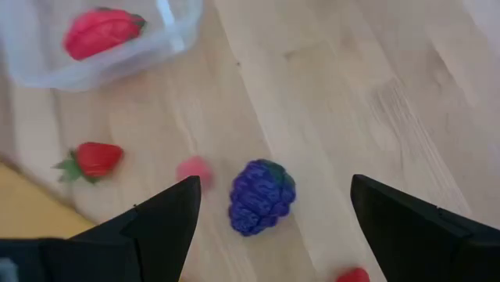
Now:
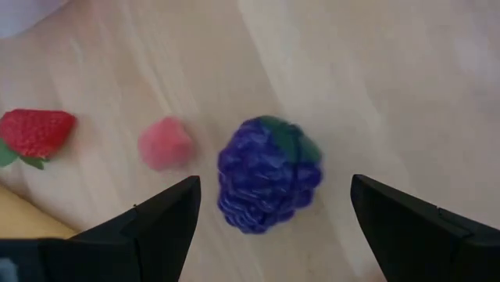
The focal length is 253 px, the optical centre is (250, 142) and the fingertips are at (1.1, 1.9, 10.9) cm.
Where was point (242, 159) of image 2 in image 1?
[249, 183]
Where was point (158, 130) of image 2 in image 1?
[190, 163]
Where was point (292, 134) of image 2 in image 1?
[279, 170]
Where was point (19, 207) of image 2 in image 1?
[68, 214]
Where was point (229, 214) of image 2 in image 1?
[235, 219]
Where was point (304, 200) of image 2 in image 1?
[284, 210]
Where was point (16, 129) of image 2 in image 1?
[87, 155]
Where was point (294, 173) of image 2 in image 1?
[280, 192]
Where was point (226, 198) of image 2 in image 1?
[236, 207]
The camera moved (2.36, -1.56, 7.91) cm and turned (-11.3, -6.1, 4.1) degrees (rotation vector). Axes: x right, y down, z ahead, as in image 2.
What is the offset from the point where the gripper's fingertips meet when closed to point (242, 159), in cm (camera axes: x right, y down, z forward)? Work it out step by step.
Same point in image 1: (249, 183)
Lens distortion: small
Without the rotation = (249, 183) rotated by (11.3, 6.1, -4.1) degrees = (277, 132)
Disparity in x = 277 − 242 = 35 px
Pixels from centre = 277 − 250 = 27 px
Depth = (focal length × move right − pixels from centre × move ahead) / disparity = (253 × 2.36 − 27 × 7.91) / 35 = (597.08 − 213.57) / 35 = 383.51 / 35 = 11.0 cm
Right of the camera = (x − centre x) × depth / focal length = (242 − 250) × 11.0 / 253 = -0.3 cm
Down from the camera = (y − centre y) × depth / focal length = (159 − 142) × 11.0 / 253 = 0.7 cm
From the fingertips = (right, down, depth) − fingertips = (-0.3, 0.7, 11.0) − (1.1, 1.9, 10.9) = (-1.4, -1.2, 0.1) cm
Between the fingers? maybe
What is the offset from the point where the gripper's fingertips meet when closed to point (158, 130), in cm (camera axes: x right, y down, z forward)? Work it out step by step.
Same point in image 1: (190, 163)
Lens distortion: small
Without the rotation = (190, 163) rotated by (11.3, 6.1, -4.1) degrees = (218, 116)
Disparity in x = 218 − 158 = 60 px
Pixels from centre = 218 − 250 = -32 px
Depth = (focal length × move right − pixels from centre × move ahead) / disparity = (253 × 2.36 − (-32) × 7.91) / 60 = (597.08 − (-253.12)) / 60 = 850.2 / 60 = 14.2 cm
Right of the camera = (x − centre x) × depth / focal length = (158 − 250) × 14.2 / 253 = -5.2 cm
Down from the camera = (y − centre y) × depth / focal length = (130 − 142) × 14.2 / 253 = -0.7 cm
From the fingertips = (right, down, depth) − fingertips = (-5.2, -0.7, 14.2) − (1.1, 1.9, 10.9) = (-6.3, -2.6, 3.3) cm
Between the fingers? no
